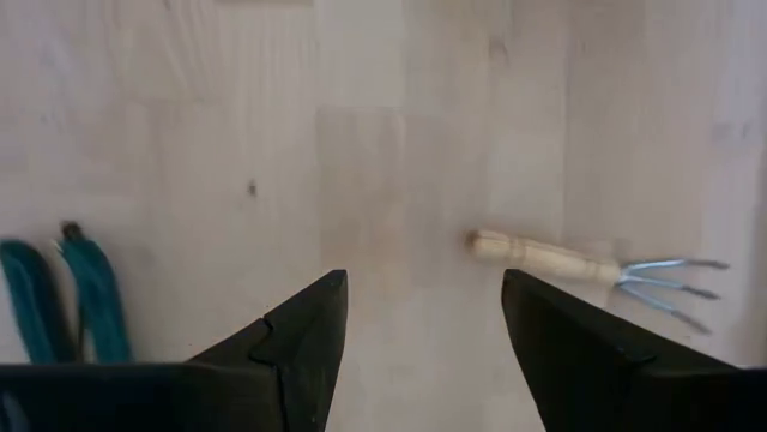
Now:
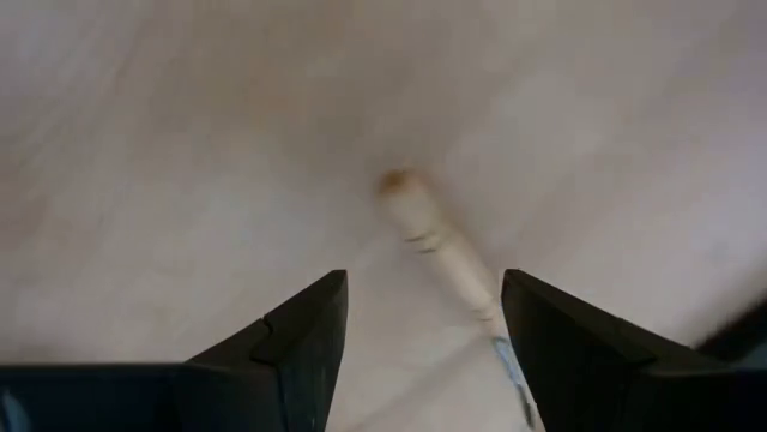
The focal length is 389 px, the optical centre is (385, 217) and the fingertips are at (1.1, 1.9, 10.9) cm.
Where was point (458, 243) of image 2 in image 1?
[532, 244]
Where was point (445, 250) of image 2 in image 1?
[527, 251]
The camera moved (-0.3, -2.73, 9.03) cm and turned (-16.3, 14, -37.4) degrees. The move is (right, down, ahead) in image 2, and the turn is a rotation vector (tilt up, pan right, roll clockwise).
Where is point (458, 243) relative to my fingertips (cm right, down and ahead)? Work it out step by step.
Match in image 1: (532, 244)
Lens distortion: small
Without the rotation = (532, 244) rotated by (16.3, -14, 37.4) degrees = (427, 191)
Shift in y = 191 - 243 = -52 px
Pixels from centre = 191 - 217 = -26 px
Depth = (focal length × move down - pixels from centre × move ahead) / shift = (389 × (-2.73) - (-26) × 9.03) / (-52) = (-1061.97 - (-234.78)) / (-52) = -827.19 / (-52) = 15.9 cm
Right of the camera = (x - centre x) × depth / focal length = (458 - 385) × 15.9 / 389 = 3.0 cm
Down from the camera = (y - centre y) × depth / focal length = (243 - 217) × 15.9 / 389 = 1.1 cm
From the fingertips = (right, down, depth) - fingertips = (3.0, 1.1, 15.9) - (1.1, 1.9, 10.9) = (1.9, -0.8, 5.0) cm
Would the fingertips close on that exact spot? no
